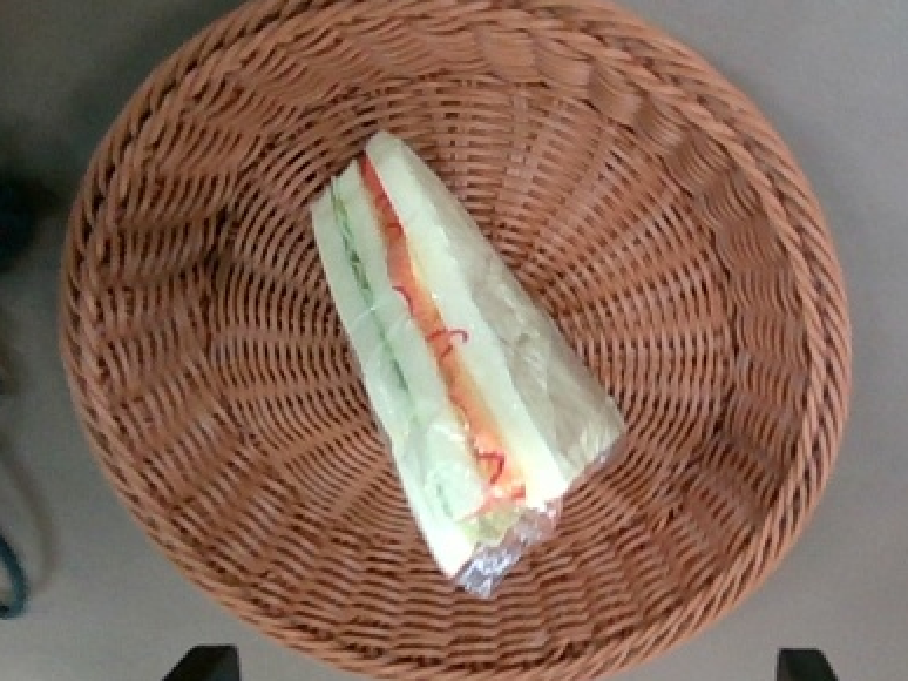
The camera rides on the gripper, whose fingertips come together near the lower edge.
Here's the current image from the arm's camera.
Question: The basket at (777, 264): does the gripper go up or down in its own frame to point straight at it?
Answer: Up

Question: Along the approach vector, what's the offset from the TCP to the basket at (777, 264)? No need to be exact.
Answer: About 17 cm

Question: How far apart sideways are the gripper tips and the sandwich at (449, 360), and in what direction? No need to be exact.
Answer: Left 3 cm

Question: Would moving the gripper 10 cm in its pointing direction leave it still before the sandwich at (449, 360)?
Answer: Yes

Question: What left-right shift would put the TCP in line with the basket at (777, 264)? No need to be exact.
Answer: Right 8 cm

